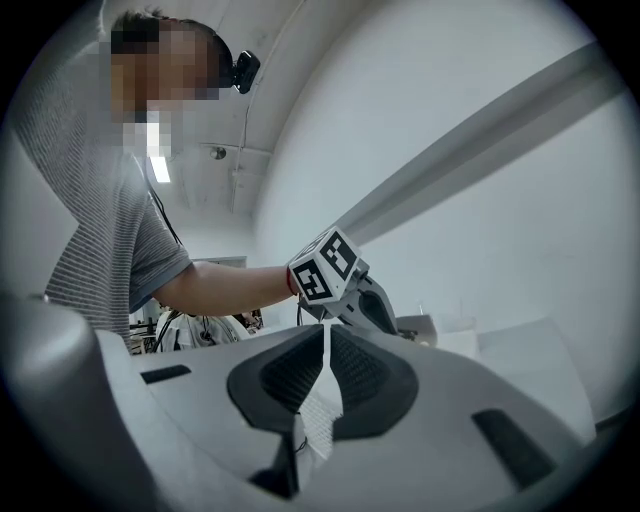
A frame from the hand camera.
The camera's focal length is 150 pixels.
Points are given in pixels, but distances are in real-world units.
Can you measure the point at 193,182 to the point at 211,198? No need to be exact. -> Approx. 0.6 metres
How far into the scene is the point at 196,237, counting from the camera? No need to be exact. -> Approx. 2.7 metres
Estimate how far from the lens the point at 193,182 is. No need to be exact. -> Approx. 2.2 metres
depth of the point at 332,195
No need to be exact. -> Approx. 0.9 metres
